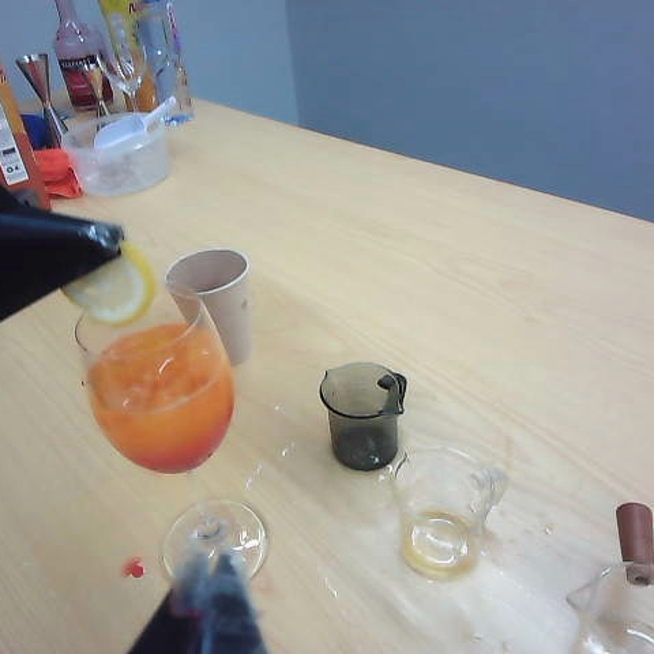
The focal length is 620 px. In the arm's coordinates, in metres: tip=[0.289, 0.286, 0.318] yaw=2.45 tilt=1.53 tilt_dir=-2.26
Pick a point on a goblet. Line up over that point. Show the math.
Goblet: at (160, 395)
Going straight down, the gripper lands: below the image
Offset right in the image ≈ -0.062 m
Offset up in the image ≈ 0.176 m
Image right, in the arm's axes = (cos(yaw), sin(yaw)) = (cos(2.45), sin(2.45)) = (-0.770, 0.638)
Image up, in the arm's axes = (-sin(yaw), cos(yaw)) = (-0.638, -0.770)
Move = offset right · image right + offset up · image up = -0.062 · (-0.770, 0.638) + 0.176 · (-0.638, -0.770) = (-0.065, -0.175) m
Target = tip + move = (0.289, 0.286) + (-0.065, -0.175) = (0.224, 0.111) m
Length of the move = √((-0.065)² + (-0.175)²) = 0.187 m
Already lined up (within 0.02 m)? 0.187 ≥ 0.02, so no
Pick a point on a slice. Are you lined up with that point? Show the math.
Slice: at (113, 289)
Going straight down, the gripper lands: below the image
Offset right in the image ≈ -0.080 m
Offset up in the image ≈ 0.204 m
Image right, in the arm's axes = (cos(yaw), sin(yaw)) = (cos(2.45), sin(2.45)) = (-0.770, 0.638)
Image up, in the arm's axes = (-sin(yaw), cos(yaw)) = (-0.638, -0.770)
Move = offset right · image right + offset up · image up = -0.080 · (-0.770, 0.638) + 0.204 · (-0.638, -0.770) = (-0.069, -0.208) m
Target = tip + move = (0.289, 0.286) + (-0.069, -0.208) = (0.220, 0.078) m
Length of the move = √((-0.069)² + (-0.208)²) = 0.219 m
Lined up (within 0.02 m)? 0.219 ≥ 0.02, so no
